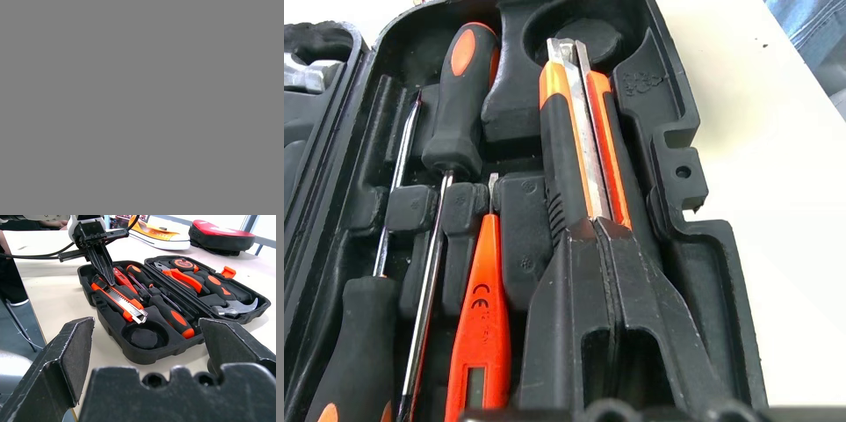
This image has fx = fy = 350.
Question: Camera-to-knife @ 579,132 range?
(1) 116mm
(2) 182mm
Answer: (1) 116mm

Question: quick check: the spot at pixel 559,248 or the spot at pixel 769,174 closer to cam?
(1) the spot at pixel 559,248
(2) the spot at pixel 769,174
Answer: (1) the spot at pixel 559,248

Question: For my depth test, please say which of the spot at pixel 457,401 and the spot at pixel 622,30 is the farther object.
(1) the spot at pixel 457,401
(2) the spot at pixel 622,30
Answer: (2) the spot at pixel 622,30

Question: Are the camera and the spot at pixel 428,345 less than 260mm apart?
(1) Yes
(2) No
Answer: (1) Yes

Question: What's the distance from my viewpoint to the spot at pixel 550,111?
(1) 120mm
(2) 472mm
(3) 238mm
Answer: (1) 120mm

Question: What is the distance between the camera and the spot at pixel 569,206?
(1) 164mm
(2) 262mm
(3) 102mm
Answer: (3) 102mm

